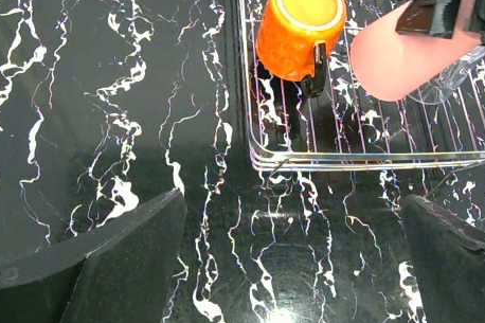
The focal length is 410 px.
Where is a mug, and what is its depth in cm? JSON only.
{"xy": [305, 12], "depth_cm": 41.8}
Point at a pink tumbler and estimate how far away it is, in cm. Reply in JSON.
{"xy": [393, 64], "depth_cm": 39.6}
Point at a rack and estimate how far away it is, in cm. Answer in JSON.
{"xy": [341, 130], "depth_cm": 50.6}
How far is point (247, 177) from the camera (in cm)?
45.7
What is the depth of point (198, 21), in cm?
51.8
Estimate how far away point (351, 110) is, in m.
0.520
